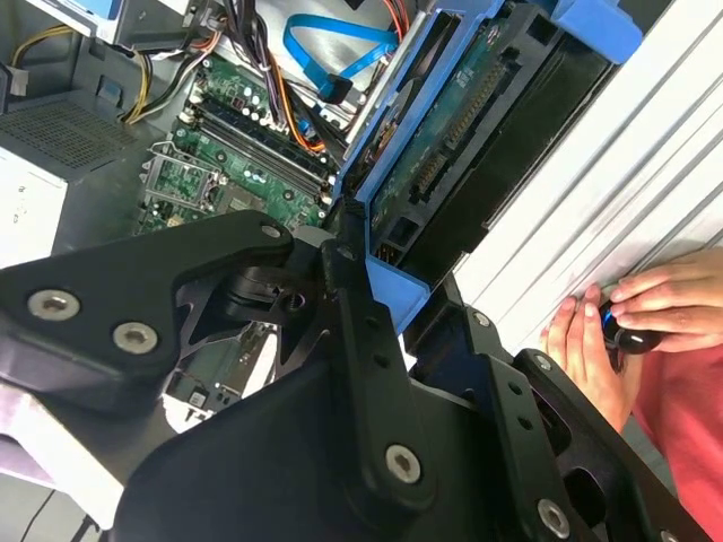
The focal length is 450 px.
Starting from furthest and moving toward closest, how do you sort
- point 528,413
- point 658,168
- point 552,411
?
point 658,168, point 552,411, point 528,413

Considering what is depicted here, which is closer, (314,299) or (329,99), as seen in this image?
(314,299)

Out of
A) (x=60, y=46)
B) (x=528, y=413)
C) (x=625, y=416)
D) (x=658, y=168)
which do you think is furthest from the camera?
(x=625, y=416)

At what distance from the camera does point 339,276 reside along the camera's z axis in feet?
0.357

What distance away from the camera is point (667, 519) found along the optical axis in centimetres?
8.3

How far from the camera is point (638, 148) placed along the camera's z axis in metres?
0.418

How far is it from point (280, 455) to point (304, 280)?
0.055 metres

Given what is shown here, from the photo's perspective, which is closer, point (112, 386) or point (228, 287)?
point (112, 386)

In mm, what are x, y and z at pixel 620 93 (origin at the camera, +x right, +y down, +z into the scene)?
(234, -156, 397)

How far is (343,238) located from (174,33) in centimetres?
29.1

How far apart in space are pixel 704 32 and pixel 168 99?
0.471 m

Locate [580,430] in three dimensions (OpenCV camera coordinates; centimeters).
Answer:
(5.2, 3.8, 10.4)

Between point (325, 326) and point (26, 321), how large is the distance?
5.3cm

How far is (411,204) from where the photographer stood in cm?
12.4

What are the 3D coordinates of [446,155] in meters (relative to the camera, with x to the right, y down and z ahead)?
(0.022, -0.029, 0.115)

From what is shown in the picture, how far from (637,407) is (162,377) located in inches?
31.73

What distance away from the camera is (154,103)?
0.413 metres

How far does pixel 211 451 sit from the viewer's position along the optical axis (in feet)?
0.208

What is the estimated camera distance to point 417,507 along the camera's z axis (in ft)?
0.201

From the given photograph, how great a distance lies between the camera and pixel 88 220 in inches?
14.94

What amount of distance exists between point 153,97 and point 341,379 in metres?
0.435

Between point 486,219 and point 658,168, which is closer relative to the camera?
point 486,219

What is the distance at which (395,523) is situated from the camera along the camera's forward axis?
0.203 feet
